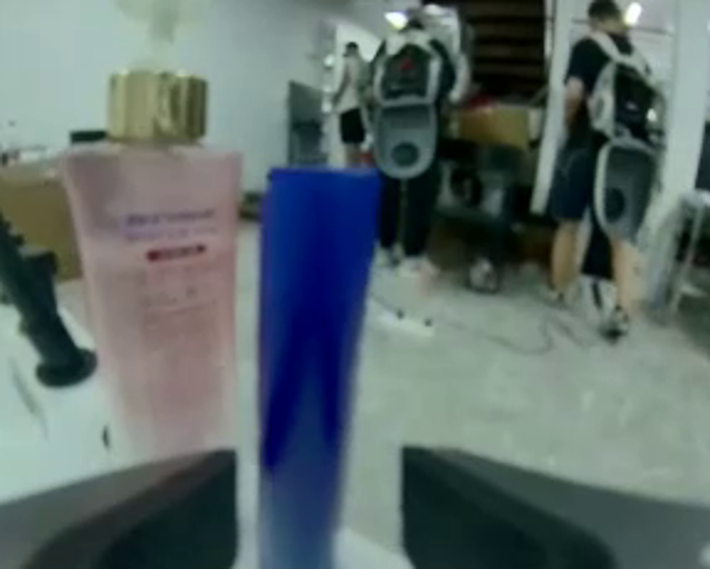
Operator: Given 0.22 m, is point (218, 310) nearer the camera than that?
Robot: yes
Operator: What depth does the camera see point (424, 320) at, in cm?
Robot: ~164.0 cm
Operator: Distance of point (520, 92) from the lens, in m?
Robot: ~3.890 m
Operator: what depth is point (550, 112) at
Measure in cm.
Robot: ~254.9 cm
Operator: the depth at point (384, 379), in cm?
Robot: ~126.4 cm
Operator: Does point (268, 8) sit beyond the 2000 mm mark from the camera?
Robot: yes
